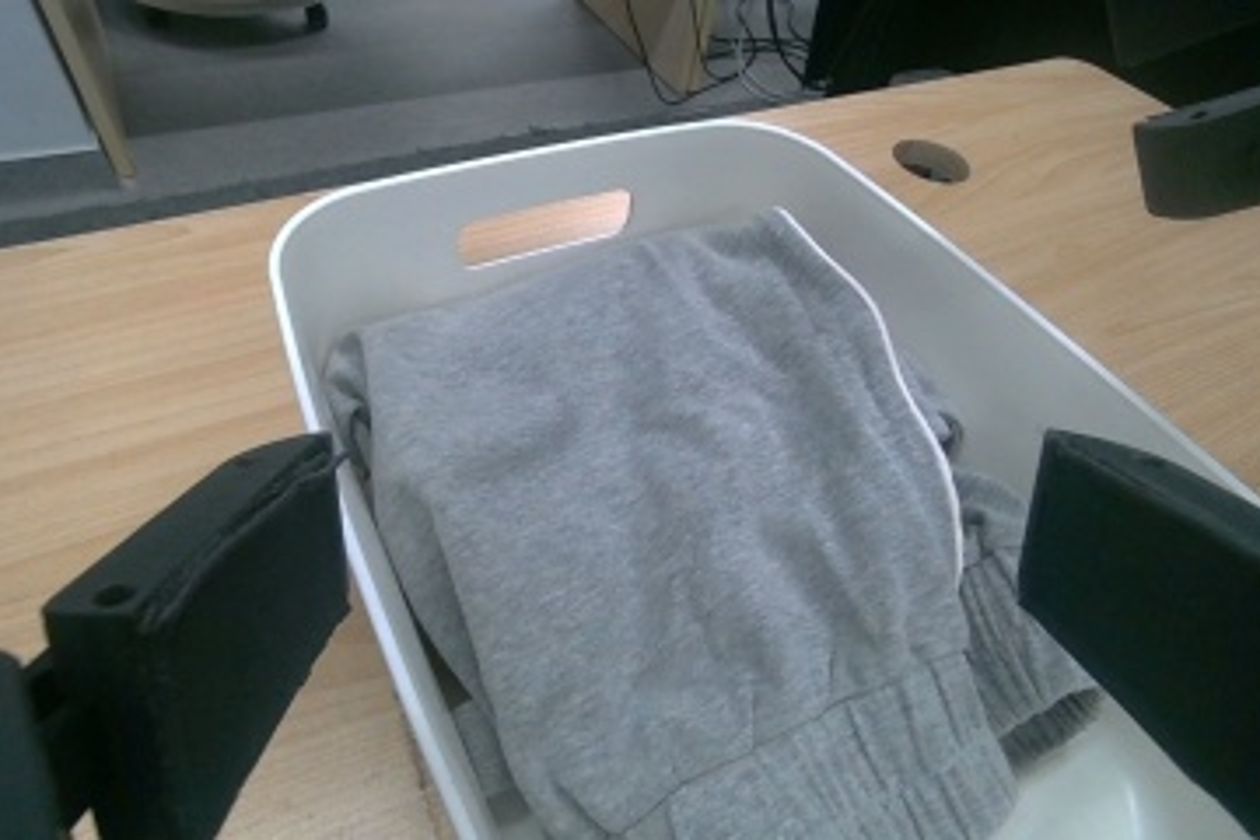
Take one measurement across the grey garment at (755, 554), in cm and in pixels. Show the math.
True size ≈ 14.7 cm
Edges: (447, 656), (949, 491)
Size in pixels = sqrt((949 - 447)^2 + (656 - 491)^2) = 528 px
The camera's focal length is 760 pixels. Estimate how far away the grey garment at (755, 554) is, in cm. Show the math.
Depth = focal length * true size / size in pixels = 760 * 14.7 / 528 = 21.2 cm
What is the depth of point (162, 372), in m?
0.298
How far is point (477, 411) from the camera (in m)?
0.225
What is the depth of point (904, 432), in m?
0.226
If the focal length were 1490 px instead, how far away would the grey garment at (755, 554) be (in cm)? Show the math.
Depth = focal length * true size / size in pixels = 1490 * 14.7 / 528 = 41.5 cm
